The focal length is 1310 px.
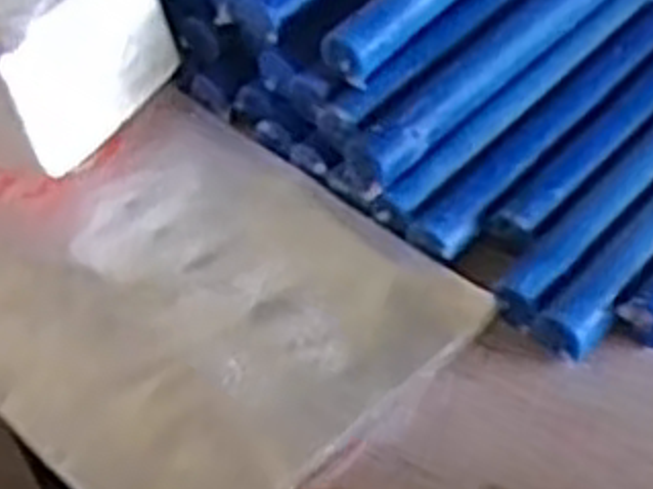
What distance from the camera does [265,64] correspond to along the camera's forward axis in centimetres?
57.7

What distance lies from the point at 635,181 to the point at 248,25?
182 millimetres

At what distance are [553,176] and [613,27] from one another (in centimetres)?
10.4

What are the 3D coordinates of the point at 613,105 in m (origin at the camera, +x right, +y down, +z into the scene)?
(0.121, -0.059, 0.546)

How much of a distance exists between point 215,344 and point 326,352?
44 mm

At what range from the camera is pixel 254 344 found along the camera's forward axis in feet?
1.637

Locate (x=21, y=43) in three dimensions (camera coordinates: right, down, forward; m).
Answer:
(-0.115, -0.076, 0.529)

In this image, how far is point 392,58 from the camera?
54.9 centimetres

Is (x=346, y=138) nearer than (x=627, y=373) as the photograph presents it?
No

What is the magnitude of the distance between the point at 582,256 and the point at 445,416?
81mm

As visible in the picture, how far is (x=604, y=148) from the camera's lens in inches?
20.86

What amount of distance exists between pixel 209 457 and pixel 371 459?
2.29 inches

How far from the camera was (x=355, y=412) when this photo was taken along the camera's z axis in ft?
1.539

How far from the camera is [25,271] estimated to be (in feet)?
1.774

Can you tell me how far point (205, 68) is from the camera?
60.1 centimetres

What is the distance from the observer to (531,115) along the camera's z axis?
21.60 inches

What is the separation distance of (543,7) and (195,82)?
159 mm

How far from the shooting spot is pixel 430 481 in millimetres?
449

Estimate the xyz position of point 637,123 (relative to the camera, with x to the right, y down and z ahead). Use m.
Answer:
(0.130, -0.051, 0.538)
